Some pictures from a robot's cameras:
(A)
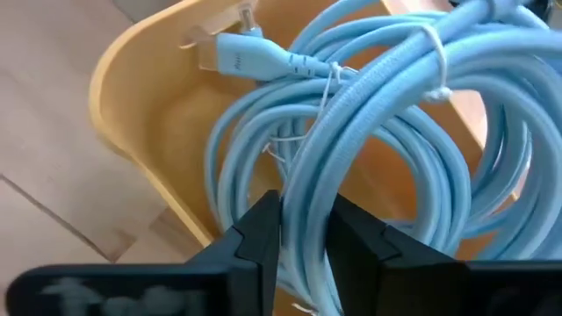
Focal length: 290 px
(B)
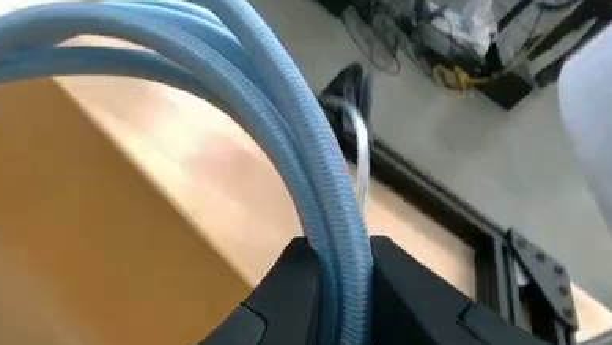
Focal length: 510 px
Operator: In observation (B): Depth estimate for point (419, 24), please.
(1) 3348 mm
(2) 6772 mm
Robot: 1
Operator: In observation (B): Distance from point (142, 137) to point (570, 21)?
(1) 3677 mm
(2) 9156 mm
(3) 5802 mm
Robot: 1
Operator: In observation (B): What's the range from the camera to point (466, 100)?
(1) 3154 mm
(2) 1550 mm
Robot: 1
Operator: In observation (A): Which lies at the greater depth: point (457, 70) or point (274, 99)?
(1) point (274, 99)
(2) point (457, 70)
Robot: 1
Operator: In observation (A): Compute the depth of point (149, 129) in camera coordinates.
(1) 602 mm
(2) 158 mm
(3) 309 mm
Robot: 2
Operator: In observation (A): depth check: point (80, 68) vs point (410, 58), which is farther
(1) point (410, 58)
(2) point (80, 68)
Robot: 2
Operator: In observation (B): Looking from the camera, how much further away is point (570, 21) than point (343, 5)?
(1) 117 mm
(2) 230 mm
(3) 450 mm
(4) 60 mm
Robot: 3
